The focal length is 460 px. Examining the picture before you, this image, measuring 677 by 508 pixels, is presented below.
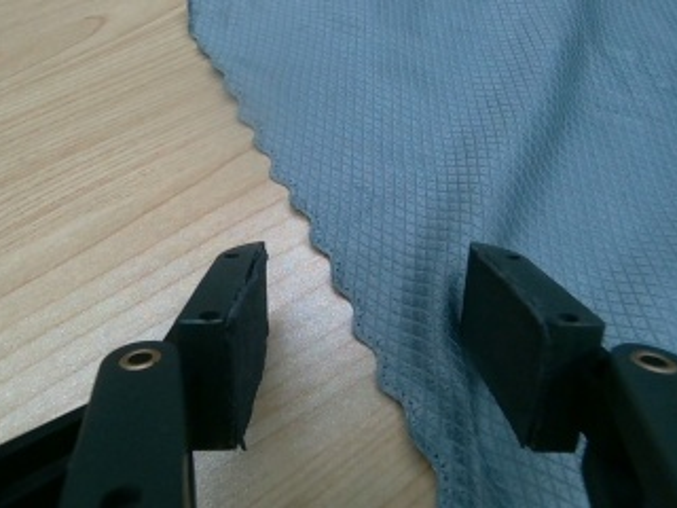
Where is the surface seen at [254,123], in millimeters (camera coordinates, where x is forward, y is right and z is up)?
(145, -27, 41)

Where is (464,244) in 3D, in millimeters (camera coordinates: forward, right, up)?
(110, 30, 2)

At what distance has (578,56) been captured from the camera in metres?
0.159

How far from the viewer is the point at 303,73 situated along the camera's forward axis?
157 mm

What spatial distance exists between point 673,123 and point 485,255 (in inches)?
4.09

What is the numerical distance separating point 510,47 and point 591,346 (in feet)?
0.418

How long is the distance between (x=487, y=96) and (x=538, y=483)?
0.379ft

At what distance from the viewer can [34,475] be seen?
5.8 centimetres

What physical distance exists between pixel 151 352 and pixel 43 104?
0.421 ft

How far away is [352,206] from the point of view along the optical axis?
12.8 cm

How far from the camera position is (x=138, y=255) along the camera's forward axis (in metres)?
0.119

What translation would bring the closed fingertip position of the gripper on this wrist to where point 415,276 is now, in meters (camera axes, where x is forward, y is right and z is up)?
(0.004, 0.013, 0.001)

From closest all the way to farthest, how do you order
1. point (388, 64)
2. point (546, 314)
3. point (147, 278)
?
point (546, 314)
point (147, 278)
point (388, 64)

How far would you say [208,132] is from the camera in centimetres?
14.2

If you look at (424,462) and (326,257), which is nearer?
(424,462)

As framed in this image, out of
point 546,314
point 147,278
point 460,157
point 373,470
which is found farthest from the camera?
point 460,157

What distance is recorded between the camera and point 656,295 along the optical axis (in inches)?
4.00

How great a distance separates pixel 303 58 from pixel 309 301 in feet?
0.313

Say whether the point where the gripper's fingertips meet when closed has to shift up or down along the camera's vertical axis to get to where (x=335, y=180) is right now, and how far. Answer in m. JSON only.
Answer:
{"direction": "up", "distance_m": 0.028}

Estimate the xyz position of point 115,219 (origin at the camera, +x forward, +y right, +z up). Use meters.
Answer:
(0.125, -0.062, 0.010)

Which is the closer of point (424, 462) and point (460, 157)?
point (424, 462)

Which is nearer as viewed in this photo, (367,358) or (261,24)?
(367,358)

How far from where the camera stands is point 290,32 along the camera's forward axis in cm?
16.9

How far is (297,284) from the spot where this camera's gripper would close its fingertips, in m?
0.017

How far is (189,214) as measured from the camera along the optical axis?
12.6cm

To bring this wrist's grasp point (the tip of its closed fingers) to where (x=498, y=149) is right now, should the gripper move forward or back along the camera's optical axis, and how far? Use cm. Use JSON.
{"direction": "forward", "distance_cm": 2.4}

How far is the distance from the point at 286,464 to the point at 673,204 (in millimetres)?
124
